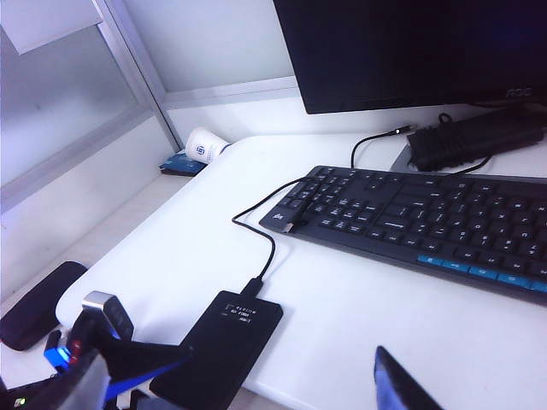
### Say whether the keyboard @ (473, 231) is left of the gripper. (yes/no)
No

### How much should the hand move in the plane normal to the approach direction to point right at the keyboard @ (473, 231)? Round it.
Right by 19 cm, then down by 13 cm

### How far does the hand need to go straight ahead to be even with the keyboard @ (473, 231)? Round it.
24 cm

